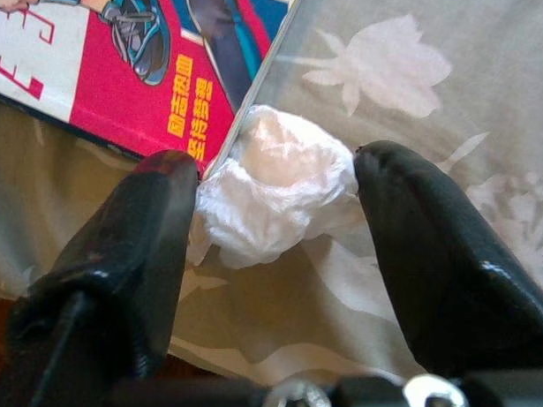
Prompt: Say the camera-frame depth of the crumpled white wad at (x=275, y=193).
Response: 96 millimetres

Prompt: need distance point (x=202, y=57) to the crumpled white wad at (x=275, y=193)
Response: 53 millimetres

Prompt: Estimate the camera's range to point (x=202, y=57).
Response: 114 millimetres

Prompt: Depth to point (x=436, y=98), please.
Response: 117 millimetres

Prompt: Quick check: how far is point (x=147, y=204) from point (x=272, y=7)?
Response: 87 millimetres

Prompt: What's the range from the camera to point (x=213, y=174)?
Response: 105 millimetres

